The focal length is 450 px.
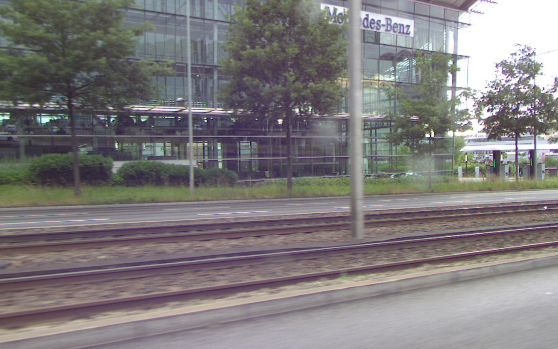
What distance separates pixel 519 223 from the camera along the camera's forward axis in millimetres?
13348

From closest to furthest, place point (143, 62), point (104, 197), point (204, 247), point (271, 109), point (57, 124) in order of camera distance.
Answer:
point (204, 247) < point (143, 62) < point (104, 197) < point (271, 109) < point (57, 124)

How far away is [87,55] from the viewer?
17596 mm

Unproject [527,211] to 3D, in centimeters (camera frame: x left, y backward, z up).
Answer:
(-807, -1552, -114)

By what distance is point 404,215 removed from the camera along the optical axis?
1270 cm

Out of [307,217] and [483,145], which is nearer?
[307,217]

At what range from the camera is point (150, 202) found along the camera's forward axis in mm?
20943

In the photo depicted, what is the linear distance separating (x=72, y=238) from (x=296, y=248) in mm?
4000

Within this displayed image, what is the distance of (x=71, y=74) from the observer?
60.3 ft

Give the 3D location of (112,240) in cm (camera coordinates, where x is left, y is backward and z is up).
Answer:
(309, -823, -117)

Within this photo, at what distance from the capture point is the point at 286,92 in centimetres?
2332

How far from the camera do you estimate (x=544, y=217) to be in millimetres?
14608

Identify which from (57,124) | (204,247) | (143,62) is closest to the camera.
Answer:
(204,247)

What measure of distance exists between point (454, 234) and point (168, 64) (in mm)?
14582

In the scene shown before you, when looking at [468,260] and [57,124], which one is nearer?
[468,260]

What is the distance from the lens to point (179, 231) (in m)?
8.92

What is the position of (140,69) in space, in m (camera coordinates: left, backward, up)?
(5.85, -18.70, 4.27)

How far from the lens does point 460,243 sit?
10.0 m

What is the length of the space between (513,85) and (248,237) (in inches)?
1420

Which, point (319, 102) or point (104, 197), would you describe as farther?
point (319, 102)

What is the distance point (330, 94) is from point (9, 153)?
2359 centimetres

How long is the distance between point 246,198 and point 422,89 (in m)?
16.2

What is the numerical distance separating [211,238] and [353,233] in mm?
3250
